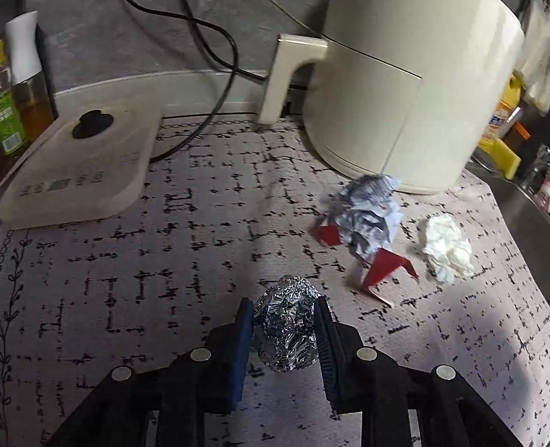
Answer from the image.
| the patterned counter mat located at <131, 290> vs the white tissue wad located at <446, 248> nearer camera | The patterned counter mat. |
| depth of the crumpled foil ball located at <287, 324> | 12.0 centimetres. |
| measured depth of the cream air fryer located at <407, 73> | 17.8 centimetres. |
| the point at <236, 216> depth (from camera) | 22.4 centimetres. |
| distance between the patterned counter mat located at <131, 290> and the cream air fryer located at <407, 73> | 27.3 centimetres. |
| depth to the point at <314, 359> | 12.2 centimetres. |
